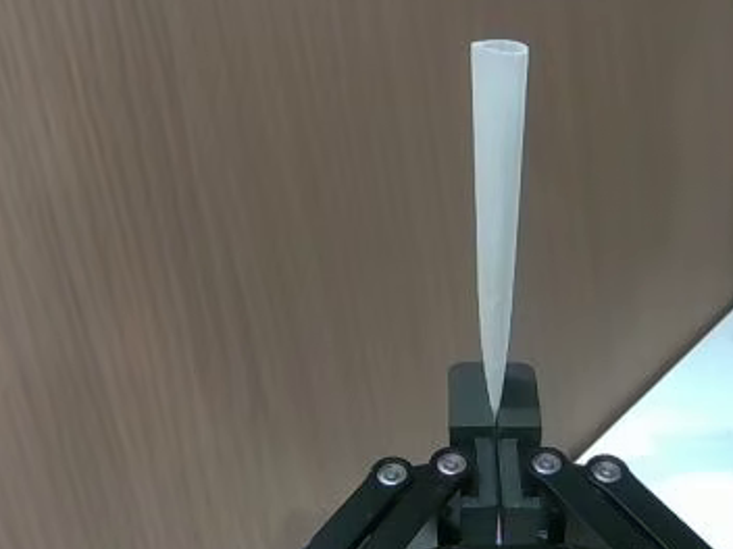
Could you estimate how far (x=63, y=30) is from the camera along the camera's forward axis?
289mm

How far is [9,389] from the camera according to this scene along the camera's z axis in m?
0.294

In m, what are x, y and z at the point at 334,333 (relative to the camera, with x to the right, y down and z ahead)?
(-0.014, 0.027, 0.394)

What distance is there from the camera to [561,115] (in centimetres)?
50.3

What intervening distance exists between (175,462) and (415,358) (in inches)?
5.54

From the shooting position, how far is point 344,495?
1.353ft

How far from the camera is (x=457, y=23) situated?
425 millimetres

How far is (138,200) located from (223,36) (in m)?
0.075

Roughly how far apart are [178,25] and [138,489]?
17.9cm

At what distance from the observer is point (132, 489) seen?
0.331 m

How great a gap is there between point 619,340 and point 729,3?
321 millimetres

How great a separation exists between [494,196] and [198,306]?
0.214 metres

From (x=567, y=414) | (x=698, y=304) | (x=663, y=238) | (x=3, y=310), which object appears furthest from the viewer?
(x=698, y=304)

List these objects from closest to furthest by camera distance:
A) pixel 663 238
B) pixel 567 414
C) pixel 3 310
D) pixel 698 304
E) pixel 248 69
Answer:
pixel 3 310, pixel 248 69, pixel 567 414, pixel 663 238, pixel 698 304

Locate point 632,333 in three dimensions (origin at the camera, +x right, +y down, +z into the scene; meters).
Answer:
(0.200, 0.045, 0.603)

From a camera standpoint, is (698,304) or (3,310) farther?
(698,304)

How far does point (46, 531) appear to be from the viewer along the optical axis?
310 millimetres

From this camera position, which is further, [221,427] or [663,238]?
[663,238]

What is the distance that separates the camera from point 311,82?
1.197 feet

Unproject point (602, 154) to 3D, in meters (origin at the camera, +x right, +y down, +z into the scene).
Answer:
(0.162, -0.082, 0.543)

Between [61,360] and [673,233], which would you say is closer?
[61,360]

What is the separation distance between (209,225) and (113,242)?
0.133ft

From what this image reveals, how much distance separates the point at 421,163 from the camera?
420mm
